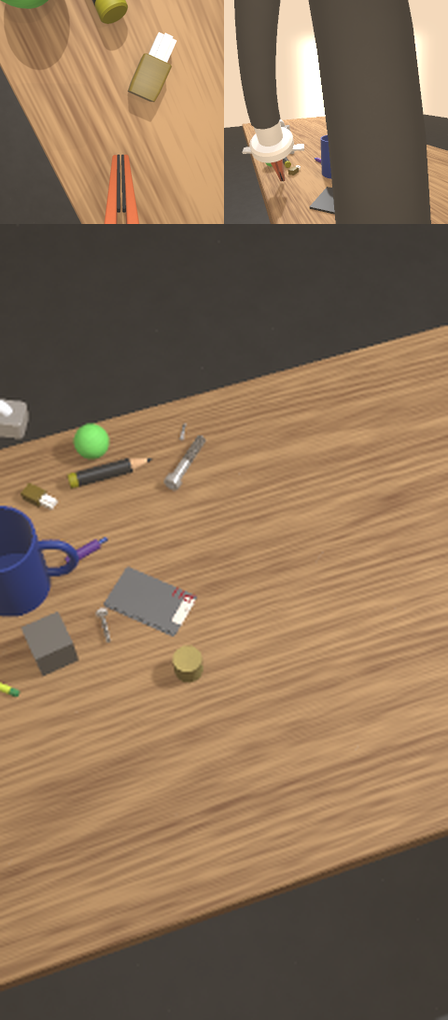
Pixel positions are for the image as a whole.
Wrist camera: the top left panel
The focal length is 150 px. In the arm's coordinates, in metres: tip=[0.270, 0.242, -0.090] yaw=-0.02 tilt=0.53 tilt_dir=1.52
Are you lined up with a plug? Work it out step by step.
Plug: pixel (153, 69)
Where the gripper would land: (120, 154)
Gap right in the image ≈ 0.019 m
Gap up in the image ≈ 0.053 m
Image right, in the arm's axes = (cos(yaw), sin(yaw)) = (cos(-0.02), sin(-0.02)) = (1.000, -0.020)
Image up, in the arm's axes = (-sin(yaw), cos(yaw)) = (0.020, 1.000)
Move = gap right · image right + gap up · image up = 0.019 · (1.000, -0.020) + 0.053 · (0.020, 1.000) = (0.020, 0.053) m
Target = tip + move = (0.270, 0.242) + (0.020, 0.053) = (0.290, 0.295) m
Length of the move = √(0.020² + 0.053²) = 0.057 m
Lined up (within 0.02 m)? 0.057 ≥ 0.02, so no
